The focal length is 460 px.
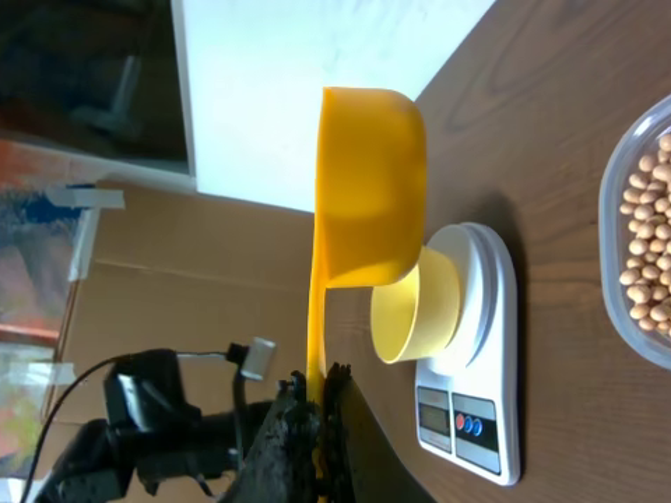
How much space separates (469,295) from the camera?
0.39 m

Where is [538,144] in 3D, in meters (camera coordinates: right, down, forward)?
(0.171, -0.091, 0.395)

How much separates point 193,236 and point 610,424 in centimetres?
104.3

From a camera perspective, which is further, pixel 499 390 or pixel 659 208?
pixel 499 390

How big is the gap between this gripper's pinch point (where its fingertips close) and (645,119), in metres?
0.20

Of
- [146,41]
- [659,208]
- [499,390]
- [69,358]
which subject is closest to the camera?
[659,208]

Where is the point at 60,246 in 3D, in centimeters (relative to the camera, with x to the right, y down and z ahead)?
(-68.6, -1.2, 108.3)

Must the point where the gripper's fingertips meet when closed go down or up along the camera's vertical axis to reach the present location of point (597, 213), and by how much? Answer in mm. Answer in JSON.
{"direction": "up", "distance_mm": 61}

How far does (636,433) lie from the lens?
269 mm

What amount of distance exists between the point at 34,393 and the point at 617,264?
1.20 metres

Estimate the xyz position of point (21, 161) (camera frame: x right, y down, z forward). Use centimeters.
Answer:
(-80.2, -23.0, 109.7)

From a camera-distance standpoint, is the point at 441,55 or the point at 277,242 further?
the point at 277,242

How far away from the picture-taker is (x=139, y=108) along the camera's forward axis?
1189 millimetres

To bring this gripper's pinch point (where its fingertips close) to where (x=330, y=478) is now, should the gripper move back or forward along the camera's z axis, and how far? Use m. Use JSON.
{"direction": "back", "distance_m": 0.031}

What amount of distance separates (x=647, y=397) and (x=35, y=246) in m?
1.23

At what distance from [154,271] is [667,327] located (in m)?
1.11

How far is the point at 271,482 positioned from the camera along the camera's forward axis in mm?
61

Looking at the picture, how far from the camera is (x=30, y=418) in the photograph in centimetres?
99.8

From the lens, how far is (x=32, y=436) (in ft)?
3.25

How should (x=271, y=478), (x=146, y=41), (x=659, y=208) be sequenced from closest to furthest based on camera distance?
(x=271, y=478), (x=659, y=208), (x=146, y=41)

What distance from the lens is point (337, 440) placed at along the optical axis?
71 millimetres

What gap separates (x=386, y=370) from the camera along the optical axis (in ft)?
2.11

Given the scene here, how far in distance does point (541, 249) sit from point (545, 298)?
0.04 meters

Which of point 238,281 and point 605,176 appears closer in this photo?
point 605,176

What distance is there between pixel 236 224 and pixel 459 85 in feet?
2.53

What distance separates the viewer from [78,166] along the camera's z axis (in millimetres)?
1129

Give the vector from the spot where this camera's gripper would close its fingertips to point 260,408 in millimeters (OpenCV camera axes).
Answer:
(-65, 114, 331)
